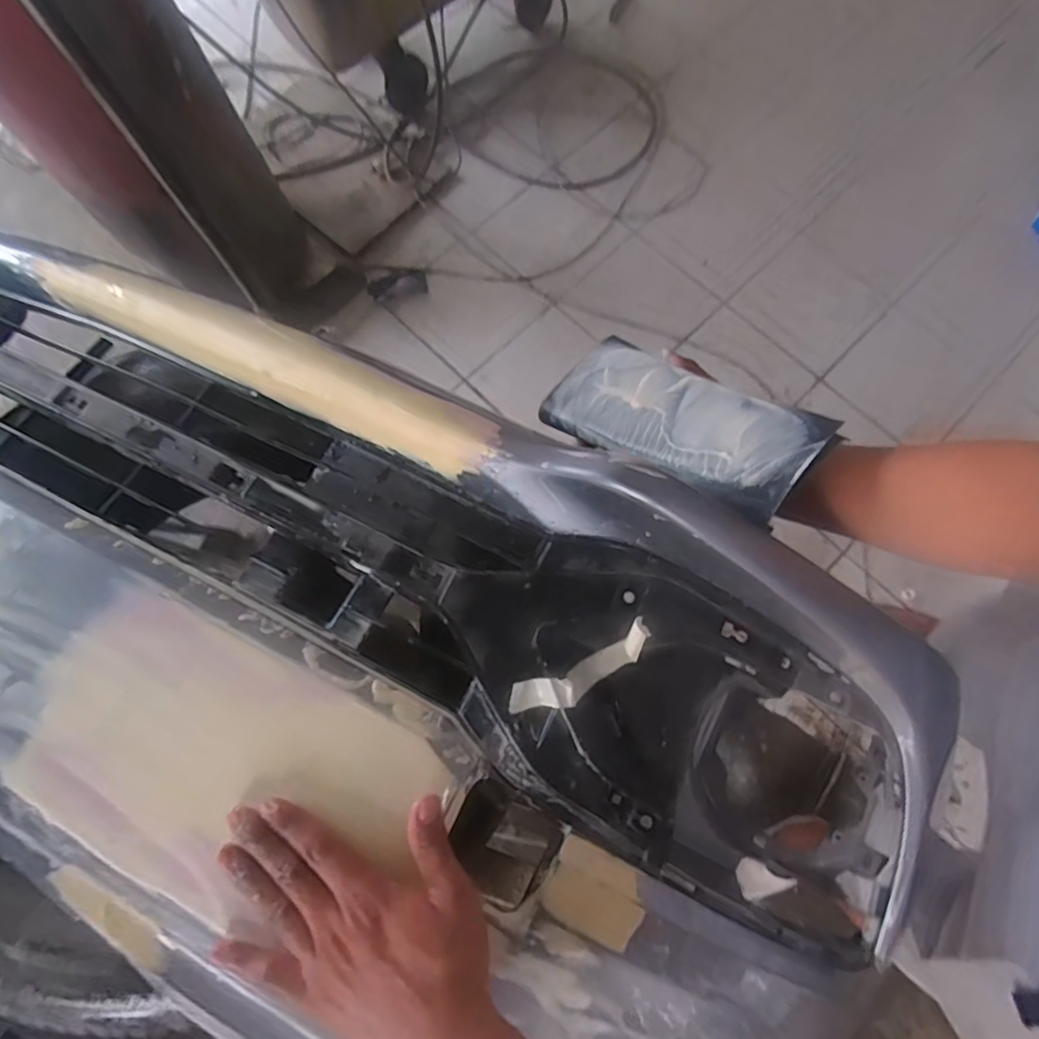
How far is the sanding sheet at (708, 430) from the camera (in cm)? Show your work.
Edge pixels: (570, 369), (805, 473)
Real size: about 20.9 cm
Size in pixels = sqrt((805 - 570)^2 + (473 - 369)^2) = 257 px
Focal length: about 610 px
Depth = focal length * real size / size in pixels = 610 * 20.9 / 257 = 49.6 cm
